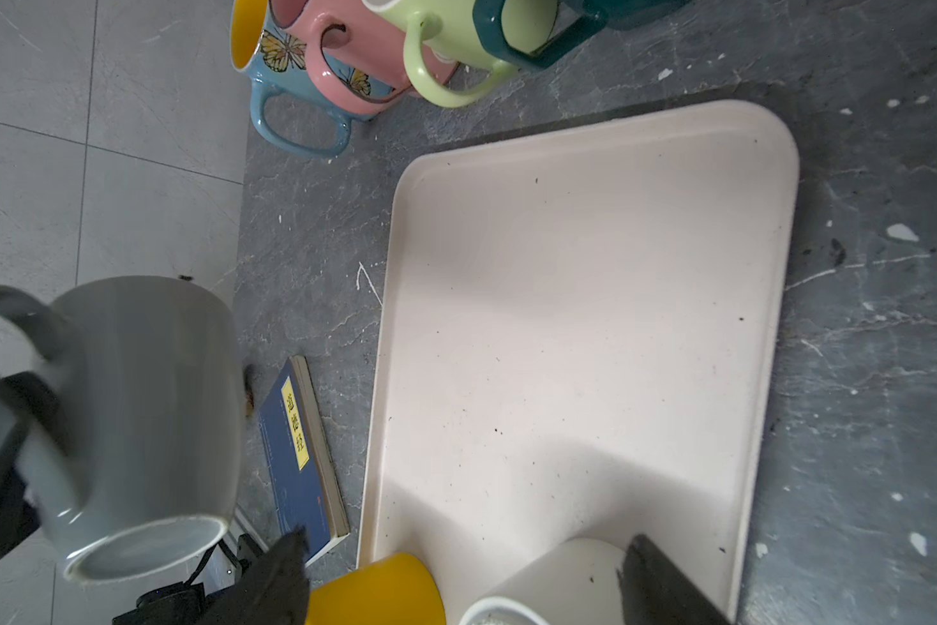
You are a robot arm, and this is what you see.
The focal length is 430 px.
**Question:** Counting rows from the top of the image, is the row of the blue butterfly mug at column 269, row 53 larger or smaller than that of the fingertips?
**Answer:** smaller

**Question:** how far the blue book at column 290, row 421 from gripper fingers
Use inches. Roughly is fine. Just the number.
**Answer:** 17

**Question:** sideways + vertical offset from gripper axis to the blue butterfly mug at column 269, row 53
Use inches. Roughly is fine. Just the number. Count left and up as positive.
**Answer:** [6, 4]

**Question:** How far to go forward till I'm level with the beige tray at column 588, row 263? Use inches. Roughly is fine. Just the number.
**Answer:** 7

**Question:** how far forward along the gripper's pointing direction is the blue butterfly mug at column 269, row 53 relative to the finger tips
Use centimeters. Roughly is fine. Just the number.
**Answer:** 30

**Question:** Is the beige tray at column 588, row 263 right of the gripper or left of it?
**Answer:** right

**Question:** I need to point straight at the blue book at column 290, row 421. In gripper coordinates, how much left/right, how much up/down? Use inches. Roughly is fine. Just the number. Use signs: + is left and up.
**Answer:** [8, -9]

